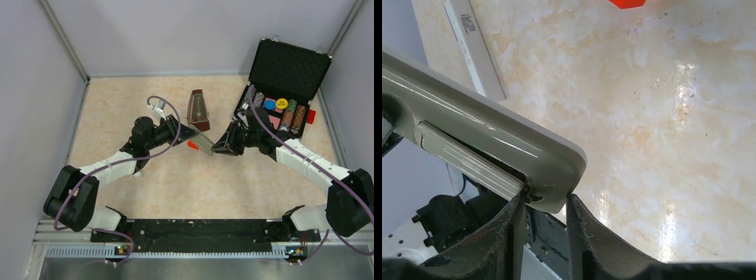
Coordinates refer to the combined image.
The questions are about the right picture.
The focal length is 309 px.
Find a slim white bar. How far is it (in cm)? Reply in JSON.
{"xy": [473, 48], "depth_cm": 42.3}
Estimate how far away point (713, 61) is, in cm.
20.2
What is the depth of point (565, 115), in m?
0.35
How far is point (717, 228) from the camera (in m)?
0.25
